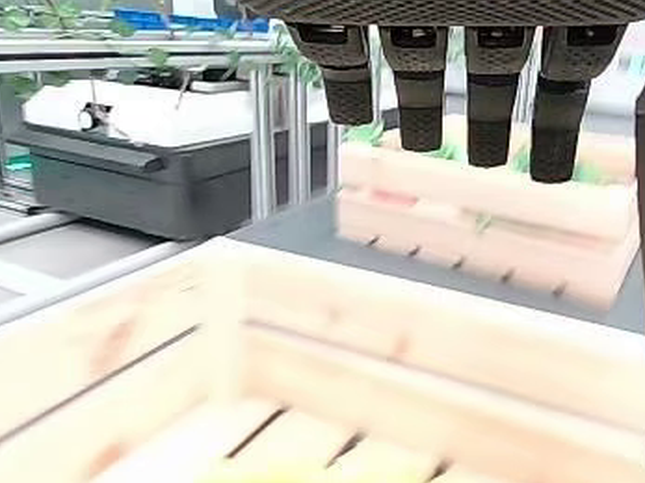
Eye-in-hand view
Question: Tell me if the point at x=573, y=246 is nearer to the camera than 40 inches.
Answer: Yes

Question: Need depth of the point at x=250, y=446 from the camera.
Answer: 18.2 inches

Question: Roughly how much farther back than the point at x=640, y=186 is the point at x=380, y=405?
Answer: 13.9 inches

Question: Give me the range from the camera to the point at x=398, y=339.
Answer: 16.0 inches

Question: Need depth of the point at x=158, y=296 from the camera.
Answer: 17.3 inches

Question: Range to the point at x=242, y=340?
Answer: 18.9 inches

